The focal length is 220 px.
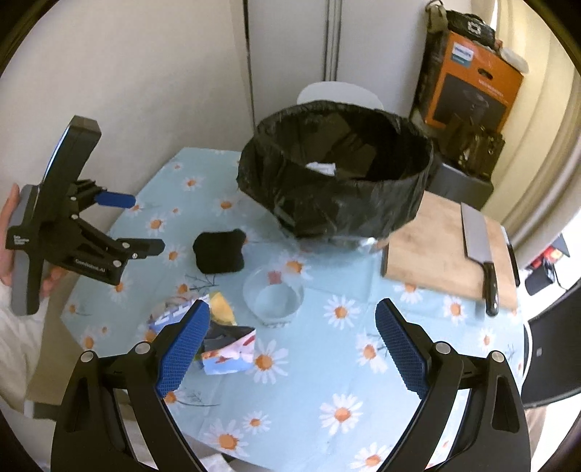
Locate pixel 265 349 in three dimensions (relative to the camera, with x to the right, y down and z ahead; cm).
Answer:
(-3.4, 15.0, 28.5)

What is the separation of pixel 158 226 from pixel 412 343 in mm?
476

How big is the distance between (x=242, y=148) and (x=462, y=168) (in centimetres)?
103.4

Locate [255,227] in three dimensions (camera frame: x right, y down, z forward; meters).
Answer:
(-0.062, -0.025, 0.408)

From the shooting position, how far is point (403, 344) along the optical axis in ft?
0.26

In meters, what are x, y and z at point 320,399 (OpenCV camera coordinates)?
(0.041, 0.212, 0.242)

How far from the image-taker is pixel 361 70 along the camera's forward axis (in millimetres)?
929

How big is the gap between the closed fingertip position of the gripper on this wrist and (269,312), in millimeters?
202

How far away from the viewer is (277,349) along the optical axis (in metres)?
0.28

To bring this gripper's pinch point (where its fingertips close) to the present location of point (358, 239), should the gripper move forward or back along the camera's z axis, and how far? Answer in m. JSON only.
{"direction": "forward", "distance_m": 0.164}

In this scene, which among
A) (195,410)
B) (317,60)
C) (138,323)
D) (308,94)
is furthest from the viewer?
(317,60)

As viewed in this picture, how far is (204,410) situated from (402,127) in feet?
1.69

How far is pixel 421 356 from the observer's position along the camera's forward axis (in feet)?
0.21

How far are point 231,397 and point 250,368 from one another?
51 millimetres

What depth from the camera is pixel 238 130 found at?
0.93m

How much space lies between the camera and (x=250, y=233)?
40.1 cm

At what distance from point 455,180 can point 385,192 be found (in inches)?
34.40

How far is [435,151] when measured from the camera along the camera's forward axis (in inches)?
31.61

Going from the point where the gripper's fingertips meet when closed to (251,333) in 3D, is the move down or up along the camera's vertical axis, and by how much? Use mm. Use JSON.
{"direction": "down", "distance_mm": 66}

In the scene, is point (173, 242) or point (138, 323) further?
point (173, 242)

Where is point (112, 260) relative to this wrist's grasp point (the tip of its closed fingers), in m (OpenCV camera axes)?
(-0.135, -0.022, 0.000)

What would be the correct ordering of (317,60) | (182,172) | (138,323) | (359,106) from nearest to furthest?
1. (138,323)
2. (359,106)
3. (182,172)
4. (317,60)

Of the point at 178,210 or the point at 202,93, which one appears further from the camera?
the point at 202,93

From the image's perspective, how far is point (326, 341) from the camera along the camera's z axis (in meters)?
0.29

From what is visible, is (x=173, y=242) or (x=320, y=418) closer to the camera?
(x=320, y=418)

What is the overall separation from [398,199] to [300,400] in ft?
0.92

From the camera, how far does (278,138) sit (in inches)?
13.21
